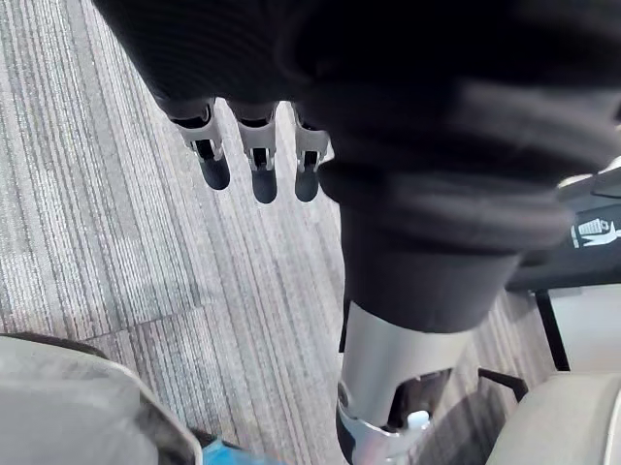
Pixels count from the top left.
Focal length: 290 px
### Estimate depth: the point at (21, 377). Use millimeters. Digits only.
256

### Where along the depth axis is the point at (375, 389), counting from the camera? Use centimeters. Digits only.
8.7

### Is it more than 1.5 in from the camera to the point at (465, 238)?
yes

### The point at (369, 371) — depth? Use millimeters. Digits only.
86

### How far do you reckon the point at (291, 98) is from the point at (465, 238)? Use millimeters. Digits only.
54

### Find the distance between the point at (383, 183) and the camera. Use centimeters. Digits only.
6.0

